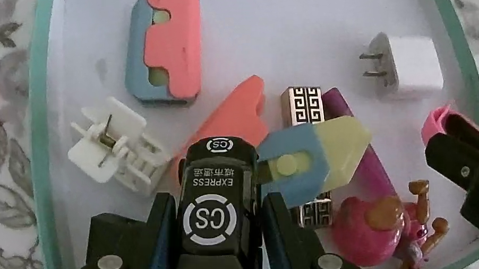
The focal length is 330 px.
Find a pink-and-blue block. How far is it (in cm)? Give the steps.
Location: (164, 46)
Endpoints: (128, 46), (201, 46)
Size in pixels = 201 - 128 = 73 px
Physical size ≈ 4.2 cm
Depth = focal length × physical size / size in pixels = 330 × 4.2 / 73 = 19.0 cm
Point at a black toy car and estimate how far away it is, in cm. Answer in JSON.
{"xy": [218, 222], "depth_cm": 10.1}
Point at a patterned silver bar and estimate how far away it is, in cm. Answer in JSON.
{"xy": [303, 105], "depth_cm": 17.9}
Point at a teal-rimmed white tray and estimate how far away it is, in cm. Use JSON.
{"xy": [47, 84], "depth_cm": 17.6}
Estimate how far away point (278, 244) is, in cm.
8.9
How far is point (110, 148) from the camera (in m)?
0.140
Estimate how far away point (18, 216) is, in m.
0.171
